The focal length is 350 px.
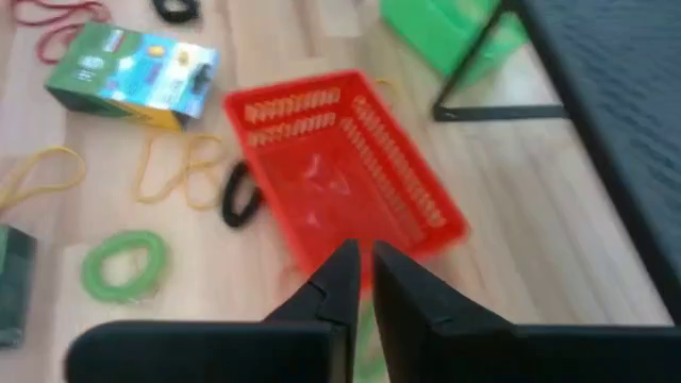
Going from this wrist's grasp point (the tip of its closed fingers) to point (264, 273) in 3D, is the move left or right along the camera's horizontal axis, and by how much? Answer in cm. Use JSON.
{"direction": "left", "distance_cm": 6.3}

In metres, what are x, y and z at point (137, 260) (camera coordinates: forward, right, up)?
(0.239, -0.139, -0.047)

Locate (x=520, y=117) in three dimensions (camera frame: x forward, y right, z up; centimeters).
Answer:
(34.7, 18.6, 7.7)

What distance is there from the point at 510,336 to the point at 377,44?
37.0 centimetres

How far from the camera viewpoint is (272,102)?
246 mm

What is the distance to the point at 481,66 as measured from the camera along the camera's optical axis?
13.06 inches

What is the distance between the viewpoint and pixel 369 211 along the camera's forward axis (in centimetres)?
27.7

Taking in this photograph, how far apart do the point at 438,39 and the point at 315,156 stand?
17.4 centimetres

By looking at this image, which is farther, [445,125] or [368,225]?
[445,125]

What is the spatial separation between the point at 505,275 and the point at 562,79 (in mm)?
156

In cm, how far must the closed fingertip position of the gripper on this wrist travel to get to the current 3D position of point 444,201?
13.3

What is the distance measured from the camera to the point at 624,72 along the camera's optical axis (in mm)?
184

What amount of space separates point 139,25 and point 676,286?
42.4 centimetres

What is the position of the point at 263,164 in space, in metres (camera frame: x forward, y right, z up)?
(0.278, -0.060, 0.023)

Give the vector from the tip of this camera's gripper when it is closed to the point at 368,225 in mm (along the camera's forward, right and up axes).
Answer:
(163, 14, -6)

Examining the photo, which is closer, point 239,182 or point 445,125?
point 239,182

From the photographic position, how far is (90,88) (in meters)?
0.26

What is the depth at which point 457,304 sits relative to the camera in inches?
2.56

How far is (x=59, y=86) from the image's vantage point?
256mm

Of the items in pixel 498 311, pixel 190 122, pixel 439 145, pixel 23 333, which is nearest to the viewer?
pixel 23 333

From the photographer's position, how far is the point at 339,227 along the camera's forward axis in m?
0.27

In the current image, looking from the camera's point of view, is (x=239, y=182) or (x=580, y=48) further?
(x=239, y=182)

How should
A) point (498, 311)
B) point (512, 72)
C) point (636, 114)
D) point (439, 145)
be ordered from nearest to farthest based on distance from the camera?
point (636, 114)
point (498, 311)
point (439, 145)
point (512, 72)

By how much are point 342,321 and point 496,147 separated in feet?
1.03

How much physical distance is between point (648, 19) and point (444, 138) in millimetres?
155

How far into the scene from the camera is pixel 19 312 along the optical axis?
0.21 meters

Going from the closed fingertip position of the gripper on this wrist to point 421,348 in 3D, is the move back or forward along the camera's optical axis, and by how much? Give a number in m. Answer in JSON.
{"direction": "back", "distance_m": 0.051}
